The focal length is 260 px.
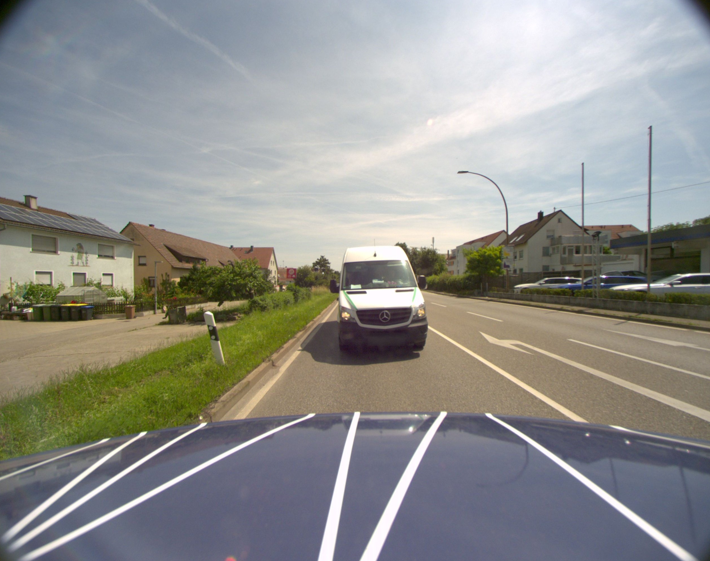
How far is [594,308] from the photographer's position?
1140 cm

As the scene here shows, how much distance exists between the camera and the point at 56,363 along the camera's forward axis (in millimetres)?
7616

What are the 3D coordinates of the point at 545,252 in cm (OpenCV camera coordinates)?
(2892, -418, 3852)

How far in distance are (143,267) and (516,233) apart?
194 ft

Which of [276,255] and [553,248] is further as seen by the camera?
[276,255]

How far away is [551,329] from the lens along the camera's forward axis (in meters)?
8.06

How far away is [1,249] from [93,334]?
13152 millimetres

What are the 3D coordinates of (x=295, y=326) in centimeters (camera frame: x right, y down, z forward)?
(-208, 159, 890)

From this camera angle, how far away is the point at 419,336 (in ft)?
17.2

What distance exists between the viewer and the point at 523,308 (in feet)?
45.9

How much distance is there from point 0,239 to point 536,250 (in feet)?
182

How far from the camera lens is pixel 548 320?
9997 millimetres

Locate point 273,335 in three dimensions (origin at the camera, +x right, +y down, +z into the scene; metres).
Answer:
(-2.31, 1.57, 7.24)

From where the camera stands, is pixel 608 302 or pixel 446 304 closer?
pixel 608 302

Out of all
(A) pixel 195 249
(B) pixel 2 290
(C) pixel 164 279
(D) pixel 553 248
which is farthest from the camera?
(A) pixel 195 249

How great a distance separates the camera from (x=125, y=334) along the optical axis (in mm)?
12616

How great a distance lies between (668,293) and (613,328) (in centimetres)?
564

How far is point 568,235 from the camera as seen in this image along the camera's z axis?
37990mm

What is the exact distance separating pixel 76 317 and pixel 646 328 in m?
28.7

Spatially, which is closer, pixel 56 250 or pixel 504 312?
pixel 504 312

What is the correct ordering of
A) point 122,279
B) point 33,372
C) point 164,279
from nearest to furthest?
point 33,372 → point 122,279 → point 164,279

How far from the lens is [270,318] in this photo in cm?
1261

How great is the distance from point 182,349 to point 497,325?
1026cm
